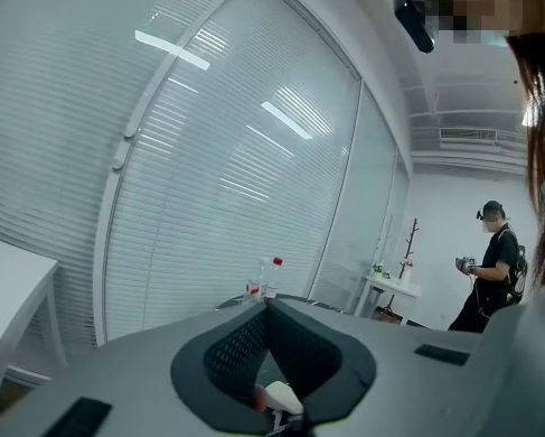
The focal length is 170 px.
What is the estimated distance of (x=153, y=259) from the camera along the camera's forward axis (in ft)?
1.63

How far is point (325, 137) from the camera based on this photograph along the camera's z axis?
0.88 meters

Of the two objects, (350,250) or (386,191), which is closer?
(350,250)

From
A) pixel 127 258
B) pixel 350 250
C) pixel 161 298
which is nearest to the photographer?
pixel 127 258

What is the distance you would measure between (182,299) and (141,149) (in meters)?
0.55

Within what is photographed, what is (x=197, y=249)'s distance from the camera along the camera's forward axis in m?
0.59

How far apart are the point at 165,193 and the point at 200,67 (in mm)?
460

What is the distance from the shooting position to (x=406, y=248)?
2244 millimetres

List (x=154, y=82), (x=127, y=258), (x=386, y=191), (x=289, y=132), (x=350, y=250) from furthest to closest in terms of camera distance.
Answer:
(x=386, y=191), (x=350, y=250), (x=289, y=132), (x=127, y=258), (x=154, y=82)

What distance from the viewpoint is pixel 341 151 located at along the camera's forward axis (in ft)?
3.27

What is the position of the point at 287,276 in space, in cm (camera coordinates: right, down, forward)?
(8.1, 32.0, 90.6)

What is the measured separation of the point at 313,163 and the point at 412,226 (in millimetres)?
2487

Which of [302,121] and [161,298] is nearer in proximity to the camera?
[161,298]

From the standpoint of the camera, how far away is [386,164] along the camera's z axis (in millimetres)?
1508

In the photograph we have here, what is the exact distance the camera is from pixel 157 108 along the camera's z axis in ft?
1.33

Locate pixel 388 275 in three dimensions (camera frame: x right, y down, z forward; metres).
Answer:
(1.311, 0.642, 1.637)

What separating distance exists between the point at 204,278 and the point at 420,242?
117.63 inches

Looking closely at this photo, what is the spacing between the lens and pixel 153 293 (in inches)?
19.90

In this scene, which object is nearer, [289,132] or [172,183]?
[172,183]

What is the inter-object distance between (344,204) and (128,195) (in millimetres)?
1145

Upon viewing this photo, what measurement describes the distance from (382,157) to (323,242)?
43.69 inches

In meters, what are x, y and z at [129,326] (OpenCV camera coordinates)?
(-0.535, 0.408, 0.452)

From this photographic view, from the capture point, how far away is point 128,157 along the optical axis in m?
0.39
